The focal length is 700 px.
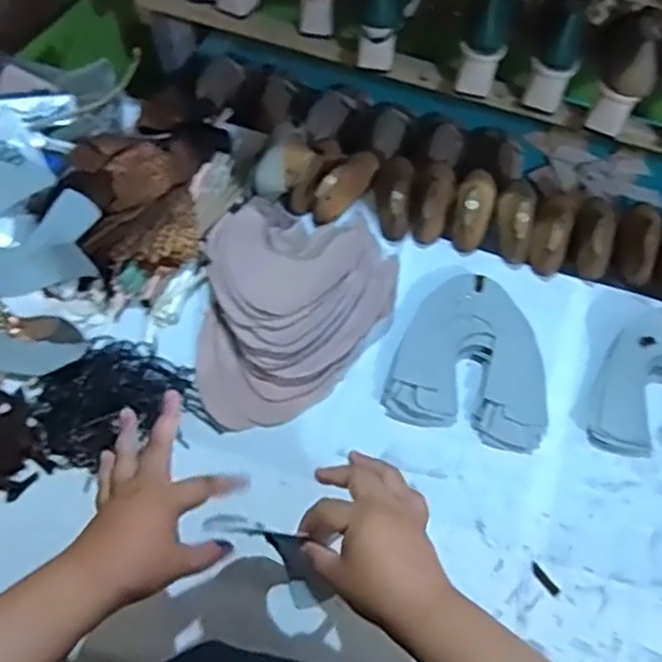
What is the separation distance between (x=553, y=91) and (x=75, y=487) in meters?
0.735

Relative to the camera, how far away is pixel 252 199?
35.96 inches

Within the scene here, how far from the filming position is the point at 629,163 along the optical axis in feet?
3.926

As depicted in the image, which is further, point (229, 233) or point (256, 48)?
point (256, 48)

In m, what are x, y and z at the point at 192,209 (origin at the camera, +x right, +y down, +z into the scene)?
(-0.175, -0.155, 0.894)

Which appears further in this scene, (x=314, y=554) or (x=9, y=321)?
(x=9, y=321)

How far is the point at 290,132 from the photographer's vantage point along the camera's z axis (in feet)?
2.994

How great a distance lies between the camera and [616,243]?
889mm

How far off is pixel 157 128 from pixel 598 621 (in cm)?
83.9

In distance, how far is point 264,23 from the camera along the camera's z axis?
3.196ft

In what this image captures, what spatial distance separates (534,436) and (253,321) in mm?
340

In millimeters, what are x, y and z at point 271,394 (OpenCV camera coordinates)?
(-66, 71, 796)

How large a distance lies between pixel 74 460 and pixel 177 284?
0.233m

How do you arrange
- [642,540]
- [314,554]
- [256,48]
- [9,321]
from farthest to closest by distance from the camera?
[256,48]
[9,321]
[642,540]
[314,554]

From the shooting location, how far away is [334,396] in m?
0.802

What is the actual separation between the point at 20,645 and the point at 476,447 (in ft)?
1.562

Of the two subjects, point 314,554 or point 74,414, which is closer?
point 314,554

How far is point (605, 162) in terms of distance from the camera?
1173 mm

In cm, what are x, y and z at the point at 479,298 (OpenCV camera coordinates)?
(18.1, -3.9, 84.3)

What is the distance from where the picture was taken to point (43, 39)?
44.81 inches

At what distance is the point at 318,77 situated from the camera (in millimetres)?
1256

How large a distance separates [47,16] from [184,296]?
598 millimetres

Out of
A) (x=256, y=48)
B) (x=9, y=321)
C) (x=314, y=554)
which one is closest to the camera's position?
(x=314, y=554)
